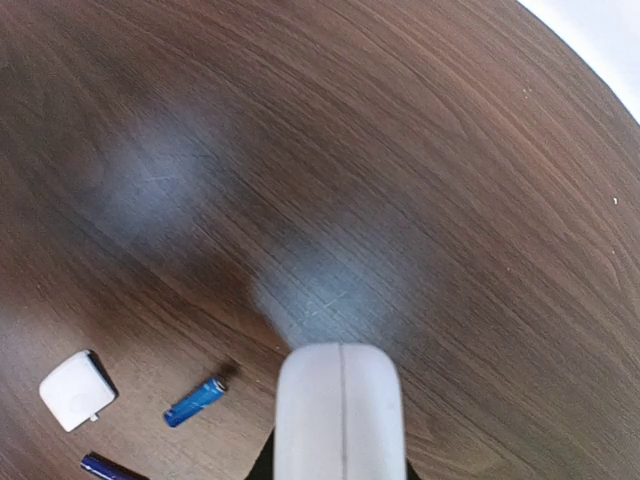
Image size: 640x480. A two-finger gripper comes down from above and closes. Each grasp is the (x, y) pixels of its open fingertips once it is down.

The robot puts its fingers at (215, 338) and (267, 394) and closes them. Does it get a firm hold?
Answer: No

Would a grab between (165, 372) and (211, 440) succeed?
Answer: Yes

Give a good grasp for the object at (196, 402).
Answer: [[149, 435], [245, 369]]

